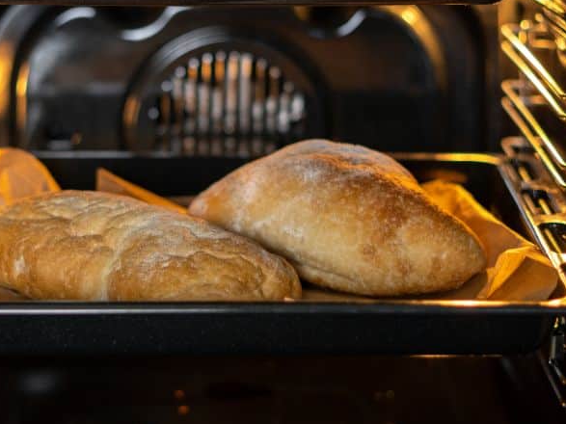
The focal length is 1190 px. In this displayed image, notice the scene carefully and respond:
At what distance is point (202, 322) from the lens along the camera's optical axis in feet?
3.36

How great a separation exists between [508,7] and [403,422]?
0.56m

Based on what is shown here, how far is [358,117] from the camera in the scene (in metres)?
1.68

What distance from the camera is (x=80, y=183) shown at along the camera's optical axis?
5.10 feet

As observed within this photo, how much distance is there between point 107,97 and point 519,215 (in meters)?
0.61

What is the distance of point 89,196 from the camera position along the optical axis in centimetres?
128

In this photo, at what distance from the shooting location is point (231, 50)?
65.5 inches

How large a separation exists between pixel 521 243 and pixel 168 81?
60 cm

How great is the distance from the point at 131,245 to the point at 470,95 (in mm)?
673

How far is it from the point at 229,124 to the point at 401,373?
423 millimetres

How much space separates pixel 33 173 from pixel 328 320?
1.97ft

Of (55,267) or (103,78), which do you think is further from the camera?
(103,78)

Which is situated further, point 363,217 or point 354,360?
point 354,360

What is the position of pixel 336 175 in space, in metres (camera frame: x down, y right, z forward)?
(-0.04, 0.06, 1.25)

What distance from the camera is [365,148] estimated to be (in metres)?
1.39

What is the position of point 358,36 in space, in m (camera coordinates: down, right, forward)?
(-0.25, 0.10, 1.66)

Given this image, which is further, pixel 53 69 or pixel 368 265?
pixel 53 69

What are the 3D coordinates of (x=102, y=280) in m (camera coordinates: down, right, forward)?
(0.07, -0.18, 1.15)

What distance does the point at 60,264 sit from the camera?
118 centimetres

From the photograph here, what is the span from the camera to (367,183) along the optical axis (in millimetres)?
1238

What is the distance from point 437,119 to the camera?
1.67 meters
